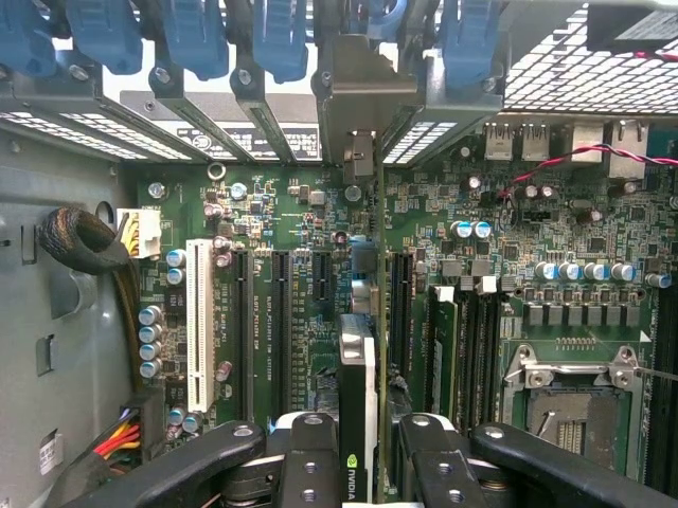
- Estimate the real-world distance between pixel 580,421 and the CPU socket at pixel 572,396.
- 0.015 m
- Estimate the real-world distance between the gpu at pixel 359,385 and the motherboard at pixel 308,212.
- 0.111 m
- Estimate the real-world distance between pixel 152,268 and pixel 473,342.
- 0.171 m
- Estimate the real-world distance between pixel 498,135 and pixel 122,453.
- 0.230 m
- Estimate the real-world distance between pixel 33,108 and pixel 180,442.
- 0.173 m
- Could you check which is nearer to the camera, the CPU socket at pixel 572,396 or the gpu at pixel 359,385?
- The gpu
